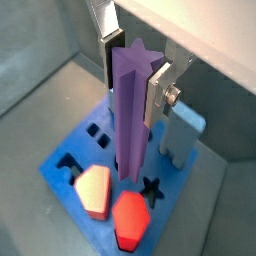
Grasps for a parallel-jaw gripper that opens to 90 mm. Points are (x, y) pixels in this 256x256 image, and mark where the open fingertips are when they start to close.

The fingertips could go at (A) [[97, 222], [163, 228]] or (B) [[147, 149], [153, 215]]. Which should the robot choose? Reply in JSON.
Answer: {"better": "A", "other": "finger_hits_object"}

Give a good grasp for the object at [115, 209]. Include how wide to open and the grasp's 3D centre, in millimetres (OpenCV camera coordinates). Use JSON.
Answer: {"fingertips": [[106, 211], [154, 232]], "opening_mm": 62, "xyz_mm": [6, 88, 194]}

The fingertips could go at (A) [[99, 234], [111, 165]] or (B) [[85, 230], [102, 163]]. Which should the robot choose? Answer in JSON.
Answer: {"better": "B", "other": "blocked"}

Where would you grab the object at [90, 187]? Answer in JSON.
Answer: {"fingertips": [[75, 207], [117, 178]]}

